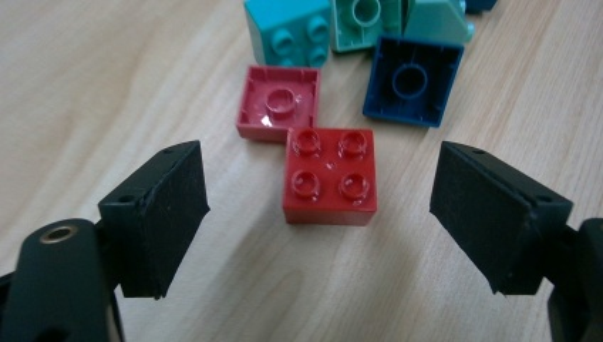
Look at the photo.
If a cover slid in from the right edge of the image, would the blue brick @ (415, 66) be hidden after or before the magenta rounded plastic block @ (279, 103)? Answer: Before.
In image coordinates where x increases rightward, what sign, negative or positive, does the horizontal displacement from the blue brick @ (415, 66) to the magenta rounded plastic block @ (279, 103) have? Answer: Negative.
